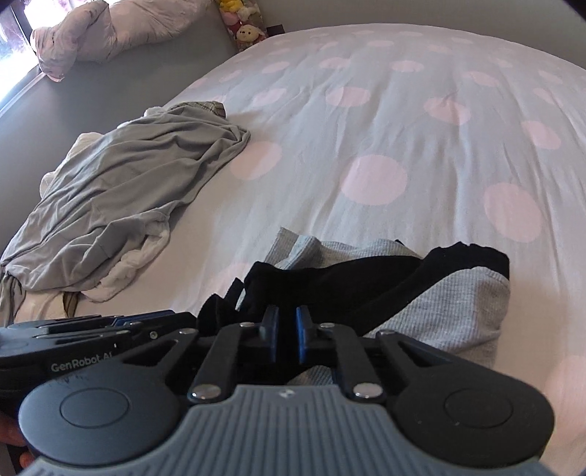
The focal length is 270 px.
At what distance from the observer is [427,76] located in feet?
1.24

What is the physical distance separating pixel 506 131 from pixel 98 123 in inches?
62.80

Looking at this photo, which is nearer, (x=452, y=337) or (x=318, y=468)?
(x=318, y=468)

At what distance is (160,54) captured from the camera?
122.1 cm

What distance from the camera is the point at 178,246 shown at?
0.28m

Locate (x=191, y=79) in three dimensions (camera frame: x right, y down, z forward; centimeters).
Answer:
(-65.4, -103.9, 149.3)

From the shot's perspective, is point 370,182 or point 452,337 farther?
point 370,182

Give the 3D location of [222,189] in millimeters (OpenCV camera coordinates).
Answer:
(-83, -57, 317)

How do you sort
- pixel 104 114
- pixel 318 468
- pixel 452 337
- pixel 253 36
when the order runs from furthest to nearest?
1. pixel 253 36
2. pixel 104 114
3. pixel 452 337
4. pixel 318 468

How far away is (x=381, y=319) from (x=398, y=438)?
0.12 m

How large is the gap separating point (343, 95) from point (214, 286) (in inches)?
13.12

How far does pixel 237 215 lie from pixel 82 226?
0.729 feet

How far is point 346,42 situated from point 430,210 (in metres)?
0.61

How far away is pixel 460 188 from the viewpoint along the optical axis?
0.23 metres

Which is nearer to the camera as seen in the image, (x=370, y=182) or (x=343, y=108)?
(x=370, y=182)

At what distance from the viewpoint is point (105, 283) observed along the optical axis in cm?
26.3

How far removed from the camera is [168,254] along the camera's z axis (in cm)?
28.0

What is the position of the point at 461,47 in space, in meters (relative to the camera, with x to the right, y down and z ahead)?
(0.428, -0.489, 0.473)

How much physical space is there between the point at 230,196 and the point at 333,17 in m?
1.81

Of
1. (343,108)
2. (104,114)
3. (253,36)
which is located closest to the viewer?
(343,108)

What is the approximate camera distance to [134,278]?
0.28m

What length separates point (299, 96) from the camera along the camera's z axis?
41.5 centimetres

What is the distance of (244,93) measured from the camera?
0.50m
